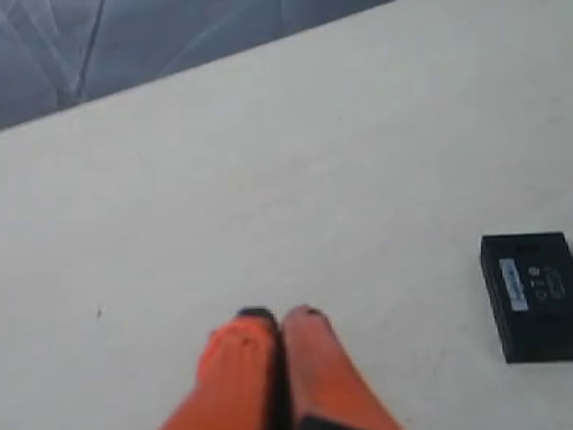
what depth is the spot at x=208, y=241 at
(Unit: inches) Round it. Estimated at 22 in.
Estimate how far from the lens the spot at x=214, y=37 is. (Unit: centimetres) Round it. Close to 86 cm.
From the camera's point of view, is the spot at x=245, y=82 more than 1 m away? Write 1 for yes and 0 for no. 0
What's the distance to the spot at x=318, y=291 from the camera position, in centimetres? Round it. 53 cm.
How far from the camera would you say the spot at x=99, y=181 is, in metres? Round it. 0.62 m from the camera.
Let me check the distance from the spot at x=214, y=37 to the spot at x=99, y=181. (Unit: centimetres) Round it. approx 31 cm
